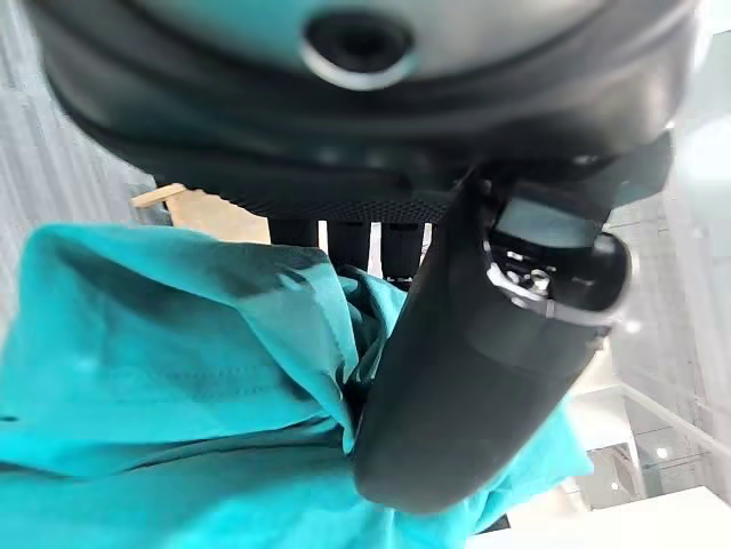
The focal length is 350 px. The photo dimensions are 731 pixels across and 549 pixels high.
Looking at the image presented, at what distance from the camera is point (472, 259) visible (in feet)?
0.20

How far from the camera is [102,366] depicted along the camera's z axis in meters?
0.10

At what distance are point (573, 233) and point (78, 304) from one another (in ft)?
0.42

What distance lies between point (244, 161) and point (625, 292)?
74 mm

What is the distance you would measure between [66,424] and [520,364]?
11.9 centimetres

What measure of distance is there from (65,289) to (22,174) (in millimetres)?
999

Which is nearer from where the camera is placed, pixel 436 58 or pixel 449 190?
pixel 436 58

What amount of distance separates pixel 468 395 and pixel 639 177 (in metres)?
0.05

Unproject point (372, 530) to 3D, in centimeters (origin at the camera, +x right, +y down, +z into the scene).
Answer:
(-0.3, 7.2, 10.3)

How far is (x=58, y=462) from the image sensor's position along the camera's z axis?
0.10 meters

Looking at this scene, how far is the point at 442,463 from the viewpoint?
0.08 meters

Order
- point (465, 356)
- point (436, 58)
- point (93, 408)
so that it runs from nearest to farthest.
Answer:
1. point (436, 58)
2. point (465, 356)
3. point (93, 408)

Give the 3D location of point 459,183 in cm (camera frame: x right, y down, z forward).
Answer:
(1.5, -2.0, 6.8)

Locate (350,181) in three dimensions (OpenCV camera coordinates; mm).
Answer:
(-6, -21, 68)

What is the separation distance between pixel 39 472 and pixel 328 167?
12.4 cm

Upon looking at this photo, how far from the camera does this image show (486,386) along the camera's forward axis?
6.9 cm

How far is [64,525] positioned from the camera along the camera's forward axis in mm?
94

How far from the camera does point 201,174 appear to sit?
0.07 m

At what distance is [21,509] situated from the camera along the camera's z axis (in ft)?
0.31

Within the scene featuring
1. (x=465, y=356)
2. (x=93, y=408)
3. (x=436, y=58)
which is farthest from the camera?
(x=93, y=408)

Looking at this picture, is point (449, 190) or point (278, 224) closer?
point (449, 190)

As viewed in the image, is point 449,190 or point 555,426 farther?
point 555,426

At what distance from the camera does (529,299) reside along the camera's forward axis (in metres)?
0.06
